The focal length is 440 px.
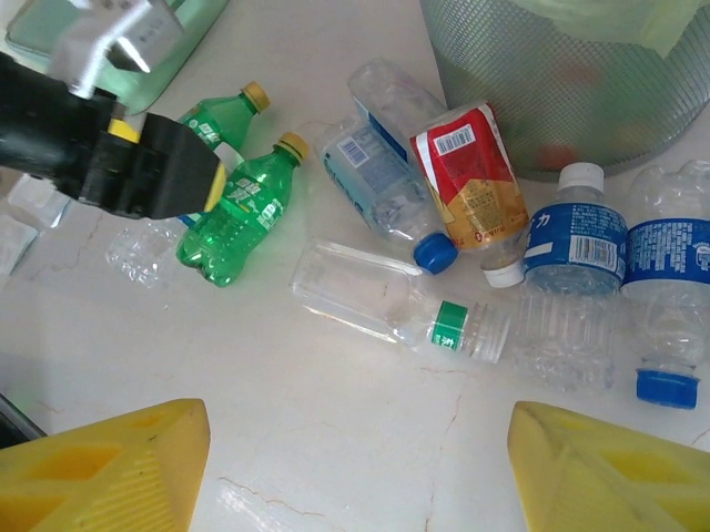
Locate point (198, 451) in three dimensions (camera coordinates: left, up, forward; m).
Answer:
(0.032, -0.039, 0.090)

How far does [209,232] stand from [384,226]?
16.0cm

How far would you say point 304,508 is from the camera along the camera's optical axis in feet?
1.080

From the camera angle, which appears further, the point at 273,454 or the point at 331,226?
the point at 331,226

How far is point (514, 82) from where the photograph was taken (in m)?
0.273

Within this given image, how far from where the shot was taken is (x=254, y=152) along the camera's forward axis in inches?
18.99

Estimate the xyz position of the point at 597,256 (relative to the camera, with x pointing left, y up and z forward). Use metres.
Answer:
(-0.155, 0.006, 0.274)

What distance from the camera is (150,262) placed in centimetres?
47.0

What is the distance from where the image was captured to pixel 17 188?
58.4cm

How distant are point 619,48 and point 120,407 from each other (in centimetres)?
47.8

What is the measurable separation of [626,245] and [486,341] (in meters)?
0.115

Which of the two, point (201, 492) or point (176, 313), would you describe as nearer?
point (201, 492)

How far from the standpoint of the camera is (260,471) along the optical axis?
350mm

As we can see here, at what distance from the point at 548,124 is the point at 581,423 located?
0.267m

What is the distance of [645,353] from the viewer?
0.272 meters

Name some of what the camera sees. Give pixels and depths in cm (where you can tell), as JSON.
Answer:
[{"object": "pale green liner", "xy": [608, 20], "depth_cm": 19.7}, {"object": "green band", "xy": [449, 325]}, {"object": "red-labelled bottle", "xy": [473, 183], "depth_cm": 28.9}]

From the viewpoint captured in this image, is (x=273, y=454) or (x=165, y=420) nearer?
(x=165, y=420)

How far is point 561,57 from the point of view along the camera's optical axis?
0.777 ft
